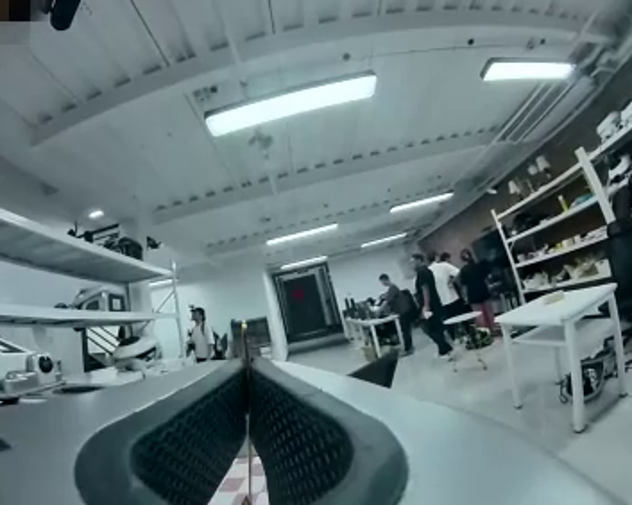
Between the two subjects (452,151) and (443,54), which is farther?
(452,151)

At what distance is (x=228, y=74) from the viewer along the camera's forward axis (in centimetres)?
141.3

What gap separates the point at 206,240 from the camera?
14.861 feet

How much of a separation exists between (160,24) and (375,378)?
220.9 cm

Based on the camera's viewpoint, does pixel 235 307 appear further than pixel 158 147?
Yes

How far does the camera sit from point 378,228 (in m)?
5.46

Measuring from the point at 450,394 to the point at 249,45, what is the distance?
3.69 m

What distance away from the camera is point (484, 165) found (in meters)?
4.64

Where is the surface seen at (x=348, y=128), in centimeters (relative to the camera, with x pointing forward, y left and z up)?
(273.7, -37.9, 129.9)

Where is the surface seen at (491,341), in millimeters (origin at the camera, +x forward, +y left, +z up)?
(4105, -2828, -1412)

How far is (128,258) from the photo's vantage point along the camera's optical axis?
1.73m

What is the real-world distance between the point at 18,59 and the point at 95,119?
66.2cm

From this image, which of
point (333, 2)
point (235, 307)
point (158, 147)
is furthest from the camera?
point (235, 307)

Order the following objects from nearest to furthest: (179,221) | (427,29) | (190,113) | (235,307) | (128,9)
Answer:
(128,9) < (427,29) < (190,113) < (179,221) < (235,307)

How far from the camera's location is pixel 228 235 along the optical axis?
459.0 cm

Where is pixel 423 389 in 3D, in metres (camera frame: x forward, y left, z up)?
(3.193, -1.354, -1.657)

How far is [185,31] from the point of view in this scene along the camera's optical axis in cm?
118.7

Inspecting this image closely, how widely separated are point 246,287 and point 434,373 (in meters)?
3.32

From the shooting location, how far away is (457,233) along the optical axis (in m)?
5.75

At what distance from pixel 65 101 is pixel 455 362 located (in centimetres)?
523.1

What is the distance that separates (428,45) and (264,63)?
54.32 inches

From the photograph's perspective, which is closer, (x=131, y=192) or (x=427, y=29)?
(x=427, y=29)

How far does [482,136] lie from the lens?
3.61 m
